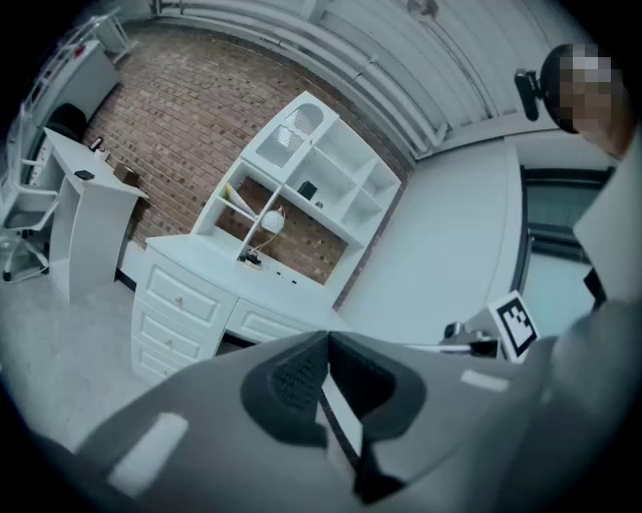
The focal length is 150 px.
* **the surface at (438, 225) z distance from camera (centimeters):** 100.6
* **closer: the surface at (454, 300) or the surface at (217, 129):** surface at (454, 300)
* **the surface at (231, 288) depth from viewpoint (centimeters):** 48.0
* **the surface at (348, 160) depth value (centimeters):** 114.5
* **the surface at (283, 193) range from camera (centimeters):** 95.9
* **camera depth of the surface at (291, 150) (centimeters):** 78.0
